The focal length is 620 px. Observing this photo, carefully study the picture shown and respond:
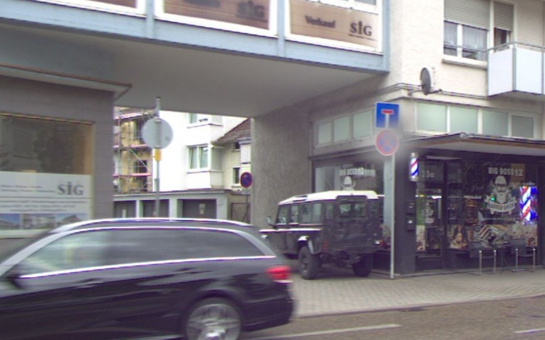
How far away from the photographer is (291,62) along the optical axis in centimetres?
1567

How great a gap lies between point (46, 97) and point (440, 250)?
33.1 ft

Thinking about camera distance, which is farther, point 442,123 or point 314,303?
point 442,123

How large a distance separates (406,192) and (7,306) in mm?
10569

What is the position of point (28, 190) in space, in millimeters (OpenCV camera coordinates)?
(-4878, 416, 13331)

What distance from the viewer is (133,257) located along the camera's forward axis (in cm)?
770

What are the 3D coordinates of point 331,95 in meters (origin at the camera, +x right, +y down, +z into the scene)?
(1.77, -2.08, 18.15)

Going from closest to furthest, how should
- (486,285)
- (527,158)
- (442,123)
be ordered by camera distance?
1. (486,285)
2. (442,123)
3. (527,158)

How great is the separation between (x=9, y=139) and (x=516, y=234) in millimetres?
15300

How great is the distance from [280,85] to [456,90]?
5.39m

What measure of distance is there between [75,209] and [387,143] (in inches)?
279

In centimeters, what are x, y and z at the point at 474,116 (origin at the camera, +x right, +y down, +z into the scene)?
(543, -139, 1611)

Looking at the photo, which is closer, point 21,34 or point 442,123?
point 21,34

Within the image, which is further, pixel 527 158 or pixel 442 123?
pixel 527 158

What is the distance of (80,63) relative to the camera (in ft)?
46.5

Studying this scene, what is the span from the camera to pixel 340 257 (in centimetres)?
1513

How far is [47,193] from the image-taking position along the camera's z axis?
1356 cm

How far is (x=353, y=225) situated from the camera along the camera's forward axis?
14425 millimetres

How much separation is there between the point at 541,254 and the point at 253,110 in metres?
11.6

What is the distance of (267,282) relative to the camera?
748 centimetres

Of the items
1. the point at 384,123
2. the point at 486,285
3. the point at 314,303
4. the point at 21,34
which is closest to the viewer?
the point at 314,303

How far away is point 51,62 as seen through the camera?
544 inches

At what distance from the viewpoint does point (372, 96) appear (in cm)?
1430
